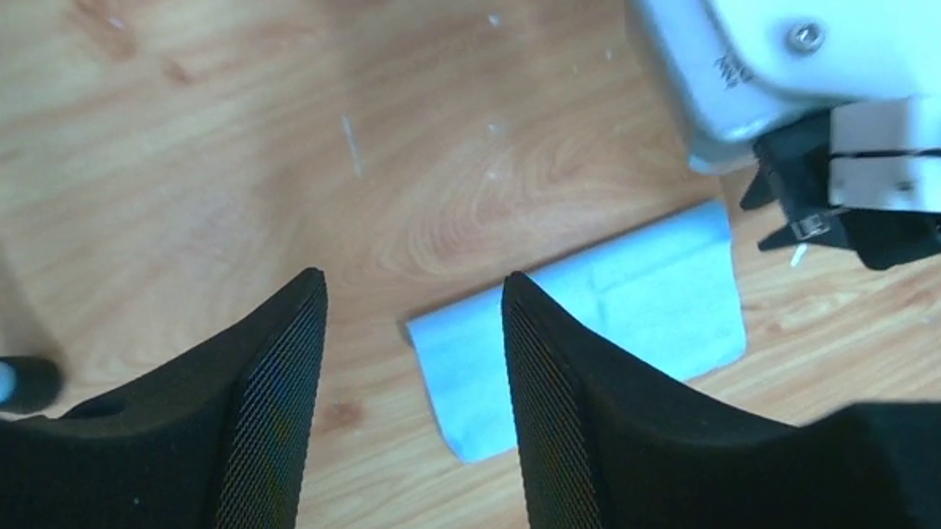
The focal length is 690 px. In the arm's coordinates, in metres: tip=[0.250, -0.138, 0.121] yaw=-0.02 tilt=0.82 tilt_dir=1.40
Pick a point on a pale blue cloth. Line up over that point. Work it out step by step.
Pale blue cloth: at (645, 287)
Going straight down, the gripper lands at: (368, 224)
Offset right in the image ≈ 0.113 m
Offset up in the image ≈ -0.026 m
Image right, in the arm's axes = (cos(yaw), sin(yaw)) = (cos(-0.02), sin(-0.02)) = (1.000, -0.020)
Image up, in the arm's axes = (-sin(yaw), cos(yaw)) = (0.020, 1.000)
Move = offset right × image right + offset up × image up = 0.113 × (1.000, -0.020) + (-0.026) × (0.020, 1.000) = (0.112, -0.028) m
New position = tip + move = (0.250, -0.138) + (0.112, -0.028) = (0.362, -0.166) m
Distance to move = √(0.112² + (-0.028)²) = 0.115 m
Lined up before moving (within 0.02 m)? 0.115 ≥ 0.02, so no
